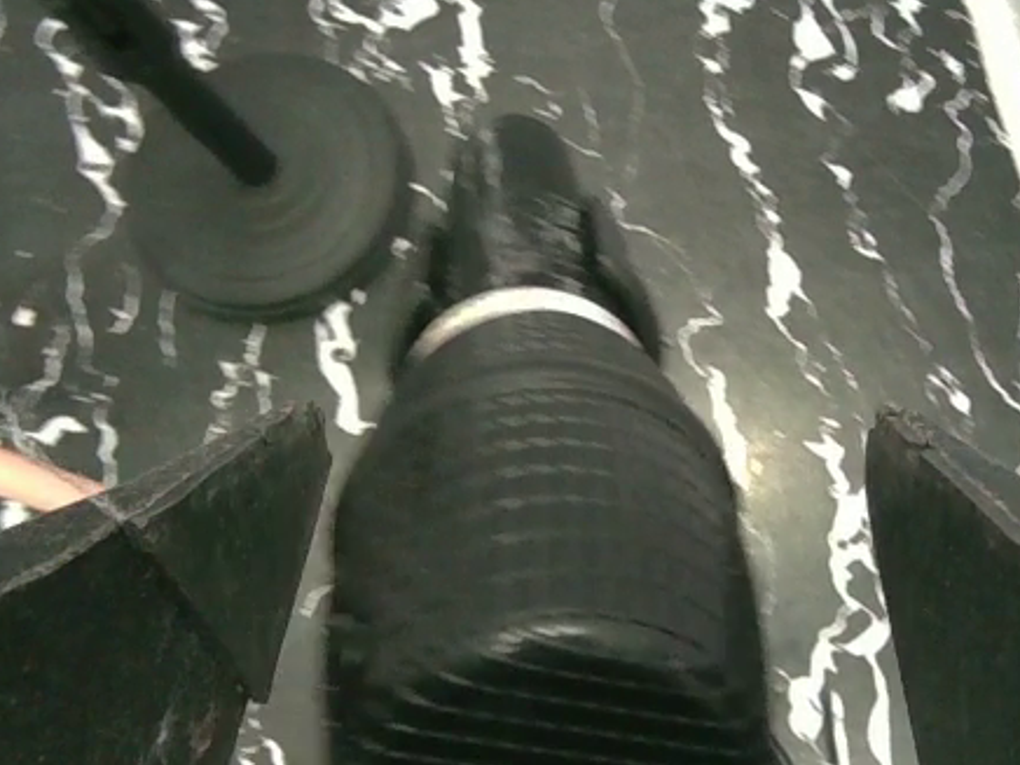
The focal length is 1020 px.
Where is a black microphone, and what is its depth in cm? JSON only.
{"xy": [546, 630], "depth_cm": 7.5}
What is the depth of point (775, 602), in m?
0.38
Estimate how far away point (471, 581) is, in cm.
8.0
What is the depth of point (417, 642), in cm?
7.7
